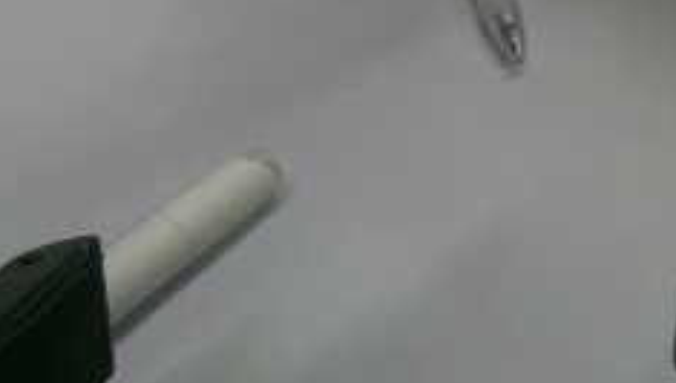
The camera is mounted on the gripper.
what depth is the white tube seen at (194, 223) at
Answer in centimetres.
13.1

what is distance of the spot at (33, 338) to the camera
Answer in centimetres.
6.7

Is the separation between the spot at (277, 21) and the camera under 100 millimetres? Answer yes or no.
no

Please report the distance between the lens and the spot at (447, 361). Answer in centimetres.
13.1

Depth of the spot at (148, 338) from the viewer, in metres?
0.127

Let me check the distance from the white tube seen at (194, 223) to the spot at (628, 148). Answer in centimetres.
11.8

